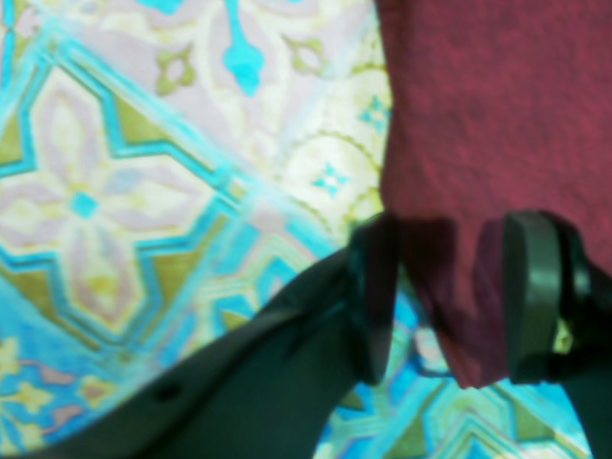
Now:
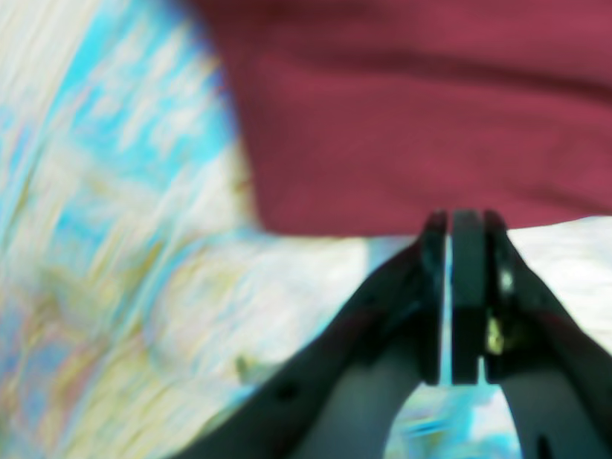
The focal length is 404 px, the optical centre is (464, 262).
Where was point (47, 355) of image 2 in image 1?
out of view
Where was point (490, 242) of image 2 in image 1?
on the gripper
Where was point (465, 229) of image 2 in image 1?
on the gripper
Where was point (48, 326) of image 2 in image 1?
out of view
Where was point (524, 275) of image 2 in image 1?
on the gripper
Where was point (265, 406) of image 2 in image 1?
on the gripper
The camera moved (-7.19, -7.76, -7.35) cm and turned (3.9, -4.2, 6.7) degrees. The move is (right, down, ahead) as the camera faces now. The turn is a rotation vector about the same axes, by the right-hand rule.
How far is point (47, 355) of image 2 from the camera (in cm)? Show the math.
In image 1: out of view, so can't triangulate
Depth ≈ 21.6 cm
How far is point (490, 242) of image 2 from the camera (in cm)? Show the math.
In image 1: it moves with the camera, so can't triangulate
Depth ≈ 10.0 cm
